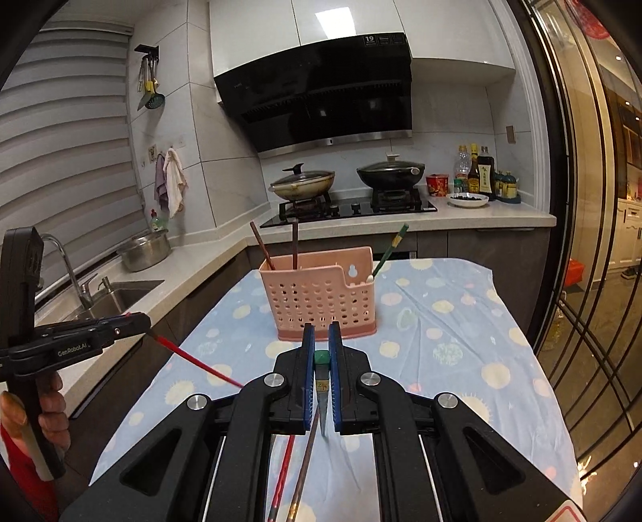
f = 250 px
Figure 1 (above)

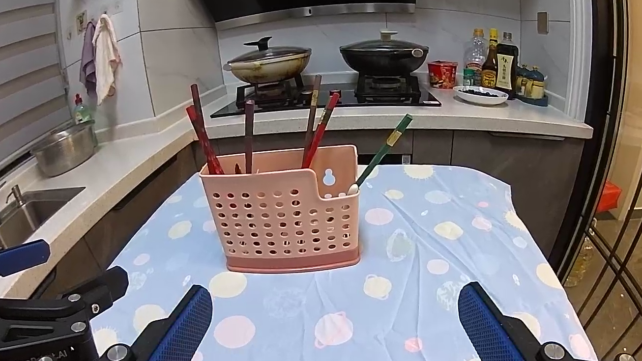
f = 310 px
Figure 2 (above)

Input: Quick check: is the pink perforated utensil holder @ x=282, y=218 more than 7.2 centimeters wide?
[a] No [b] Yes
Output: b
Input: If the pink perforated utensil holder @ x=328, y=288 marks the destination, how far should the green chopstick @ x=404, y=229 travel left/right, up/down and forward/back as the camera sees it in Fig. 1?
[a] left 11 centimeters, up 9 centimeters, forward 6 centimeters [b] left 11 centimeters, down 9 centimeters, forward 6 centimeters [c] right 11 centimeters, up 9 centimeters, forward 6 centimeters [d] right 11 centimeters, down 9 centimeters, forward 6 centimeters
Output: b
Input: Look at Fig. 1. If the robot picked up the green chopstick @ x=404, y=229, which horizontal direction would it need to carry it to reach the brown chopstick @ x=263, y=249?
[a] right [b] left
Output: b
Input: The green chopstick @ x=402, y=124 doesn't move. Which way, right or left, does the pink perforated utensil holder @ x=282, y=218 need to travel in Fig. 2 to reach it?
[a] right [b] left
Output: a
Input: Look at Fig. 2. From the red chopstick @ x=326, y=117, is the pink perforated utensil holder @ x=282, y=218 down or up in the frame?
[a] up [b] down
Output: b
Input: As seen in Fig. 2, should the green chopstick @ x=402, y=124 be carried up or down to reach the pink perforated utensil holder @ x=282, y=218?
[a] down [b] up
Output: a
